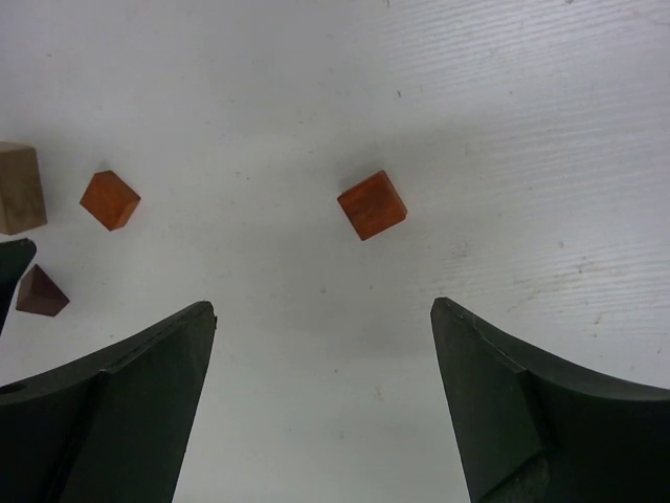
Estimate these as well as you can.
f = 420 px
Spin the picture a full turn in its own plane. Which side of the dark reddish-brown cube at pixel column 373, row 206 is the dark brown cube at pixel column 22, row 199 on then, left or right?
left
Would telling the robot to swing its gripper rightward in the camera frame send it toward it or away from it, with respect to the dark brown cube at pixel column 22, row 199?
away from it
